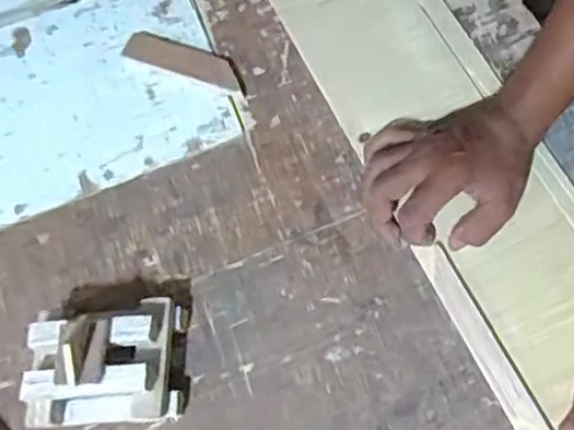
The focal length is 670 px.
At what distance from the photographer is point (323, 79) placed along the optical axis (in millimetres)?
582

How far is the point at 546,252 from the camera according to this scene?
51.0 centimetres

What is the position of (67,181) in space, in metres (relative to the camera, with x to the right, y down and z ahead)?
(-0.177, -0.030, 0.602)

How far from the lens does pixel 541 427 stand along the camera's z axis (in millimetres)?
463

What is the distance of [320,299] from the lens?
21.02 inches

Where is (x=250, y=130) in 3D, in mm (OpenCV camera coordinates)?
(-29, -74, 592)

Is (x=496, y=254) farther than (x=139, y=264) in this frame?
No

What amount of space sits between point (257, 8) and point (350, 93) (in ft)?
0.446

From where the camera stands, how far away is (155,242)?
0.571m

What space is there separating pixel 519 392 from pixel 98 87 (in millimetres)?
436

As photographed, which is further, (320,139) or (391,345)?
(320,139)

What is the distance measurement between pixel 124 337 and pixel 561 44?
37.1 cm

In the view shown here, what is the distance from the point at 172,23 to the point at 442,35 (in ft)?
0.820

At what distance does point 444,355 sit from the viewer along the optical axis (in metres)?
0.506

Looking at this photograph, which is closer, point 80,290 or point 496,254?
point 496,254

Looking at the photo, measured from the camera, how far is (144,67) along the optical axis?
2.028ft

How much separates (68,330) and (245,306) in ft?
0.402

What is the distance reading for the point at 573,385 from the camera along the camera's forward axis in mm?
473

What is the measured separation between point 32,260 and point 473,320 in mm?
347

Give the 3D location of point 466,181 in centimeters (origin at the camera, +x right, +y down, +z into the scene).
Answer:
(13.2, -2.4, 48.2)

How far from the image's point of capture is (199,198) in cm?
58.0
